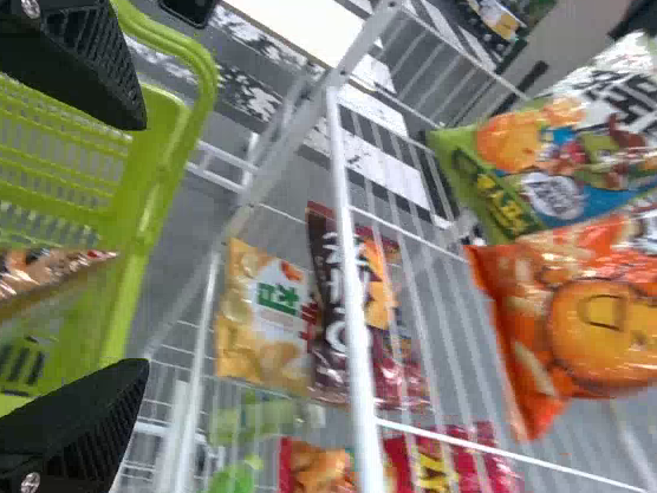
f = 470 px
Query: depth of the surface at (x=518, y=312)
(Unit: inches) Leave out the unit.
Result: 12.8
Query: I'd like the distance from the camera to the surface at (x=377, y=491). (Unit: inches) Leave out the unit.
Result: 7.7
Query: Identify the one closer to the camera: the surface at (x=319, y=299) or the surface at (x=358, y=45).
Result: surface at (x=358, y=45)
